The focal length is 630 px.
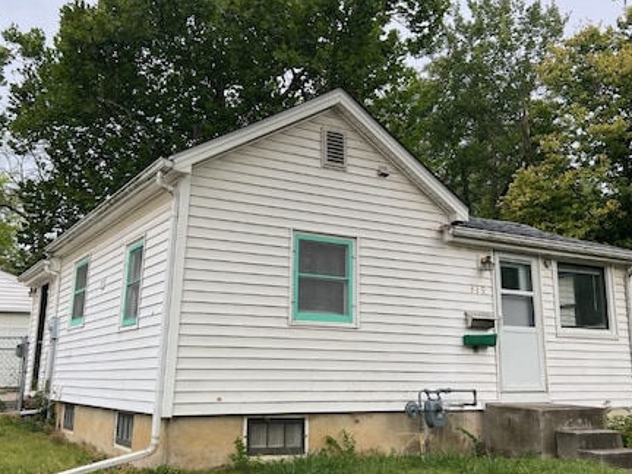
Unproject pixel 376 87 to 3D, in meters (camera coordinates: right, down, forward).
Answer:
(1.88, -4.65, 19.33)

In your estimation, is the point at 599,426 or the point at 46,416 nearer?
the point at 599,426

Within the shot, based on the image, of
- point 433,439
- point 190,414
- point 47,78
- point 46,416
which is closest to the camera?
point 190,414

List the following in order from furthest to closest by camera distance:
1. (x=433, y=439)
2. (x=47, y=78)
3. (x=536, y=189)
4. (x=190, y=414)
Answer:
1. (x=536, y=189)
2. (x=47, y=78)
3. (x=433, y=439)
4. (x=190, y=414)

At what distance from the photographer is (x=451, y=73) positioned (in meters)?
30.6

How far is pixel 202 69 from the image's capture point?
64.7 ft

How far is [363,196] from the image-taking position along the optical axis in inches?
336

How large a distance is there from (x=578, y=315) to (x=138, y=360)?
7.14m

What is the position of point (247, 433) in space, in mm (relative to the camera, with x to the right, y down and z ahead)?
(-781, 2251, 7197)

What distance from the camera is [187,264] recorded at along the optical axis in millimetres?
7081

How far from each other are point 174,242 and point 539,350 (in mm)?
5961

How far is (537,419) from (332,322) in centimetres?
289

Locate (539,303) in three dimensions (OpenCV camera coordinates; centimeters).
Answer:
(351, 104, 992)

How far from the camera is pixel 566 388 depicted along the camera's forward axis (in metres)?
9.90

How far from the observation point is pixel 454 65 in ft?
100.0

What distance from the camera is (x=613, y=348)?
10628mm

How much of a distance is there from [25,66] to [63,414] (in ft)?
51.6

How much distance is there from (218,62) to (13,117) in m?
8.96

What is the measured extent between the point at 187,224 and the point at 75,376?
4508mm

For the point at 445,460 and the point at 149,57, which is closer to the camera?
the point at 445,460

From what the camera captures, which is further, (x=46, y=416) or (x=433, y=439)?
(x=46, y=416)

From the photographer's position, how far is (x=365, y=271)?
829 cm

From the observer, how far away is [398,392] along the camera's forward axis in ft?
27.1
